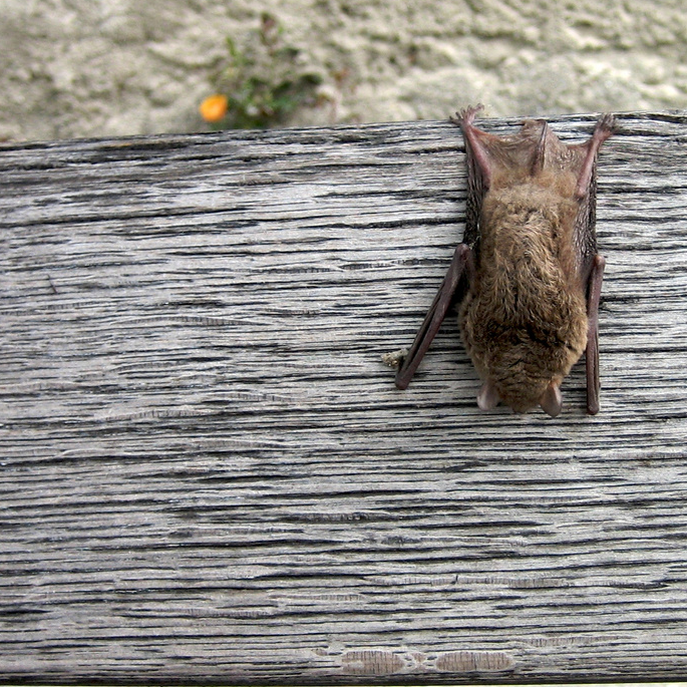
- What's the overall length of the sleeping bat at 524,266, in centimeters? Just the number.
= 5.1
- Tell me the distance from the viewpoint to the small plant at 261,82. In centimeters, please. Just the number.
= 46.9
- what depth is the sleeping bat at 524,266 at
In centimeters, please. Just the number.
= 19.3
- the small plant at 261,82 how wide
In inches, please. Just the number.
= 2.1
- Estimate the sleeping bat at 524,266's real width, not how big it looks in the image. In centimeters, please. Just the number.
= 2.7
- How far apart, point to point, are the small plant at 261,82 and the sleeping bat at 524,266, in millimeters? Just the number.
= 306
